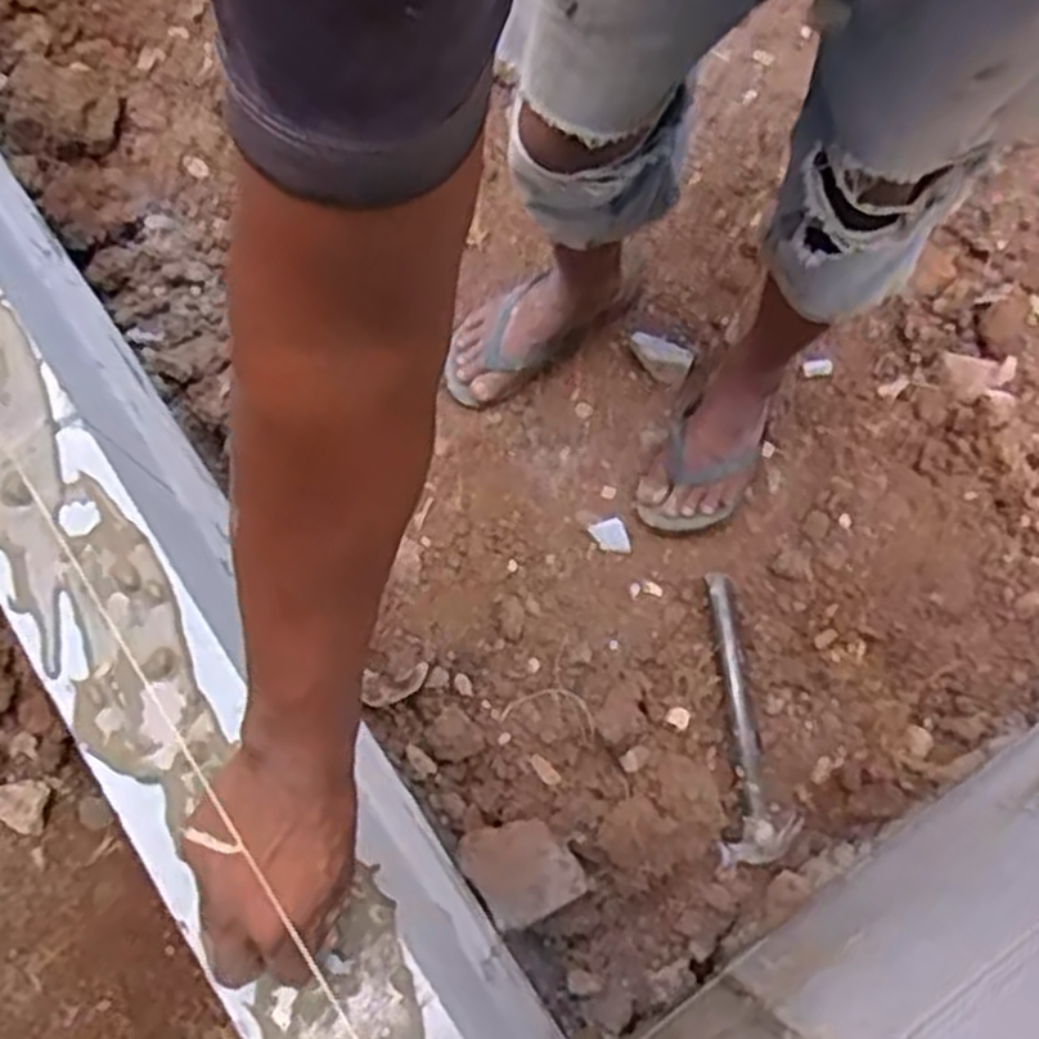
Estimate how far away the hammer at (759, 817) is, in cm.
106.5
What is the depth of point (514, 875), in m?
1.012
